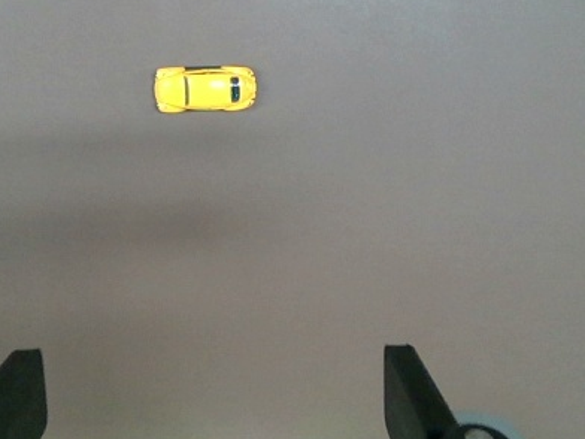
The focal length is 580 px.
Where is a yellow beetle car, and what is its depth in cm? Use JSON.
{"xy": [182, 87], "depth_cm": 57.6}
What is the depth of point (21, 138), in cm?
63.2
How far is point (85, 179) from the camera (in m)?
0.64
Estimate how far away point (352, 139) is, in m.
0.62
